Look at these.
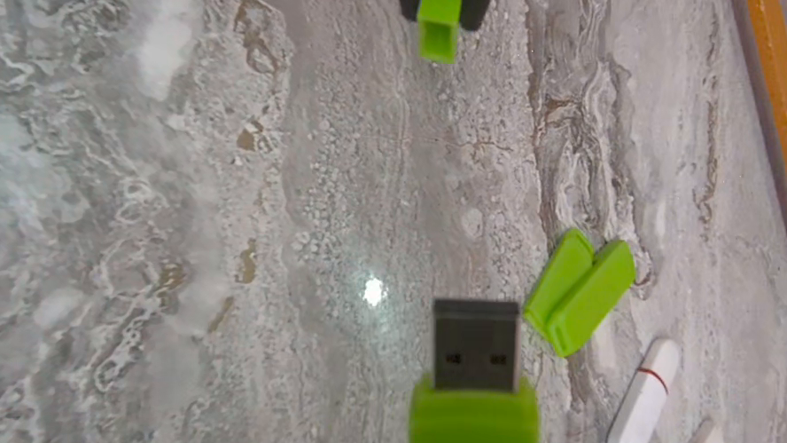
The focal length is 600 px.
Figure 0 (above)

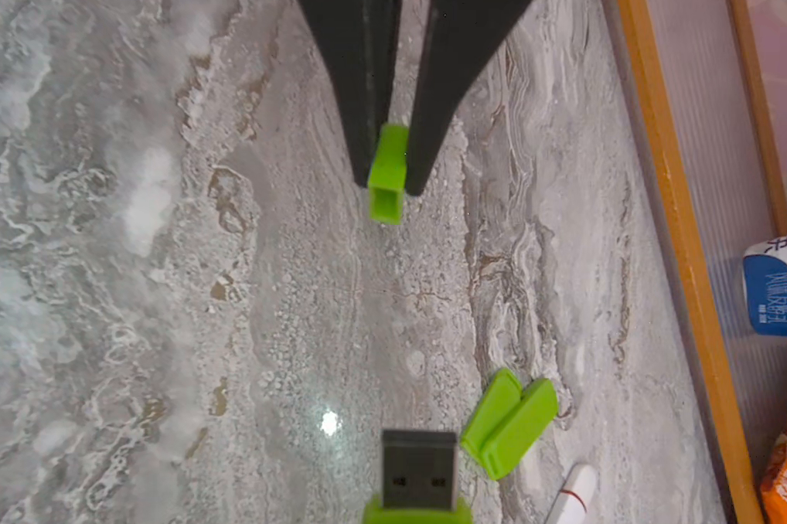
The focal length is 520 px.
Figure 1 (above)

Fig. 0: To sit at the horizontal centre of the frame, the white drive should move left.
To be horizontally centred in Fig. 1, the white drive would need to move left.
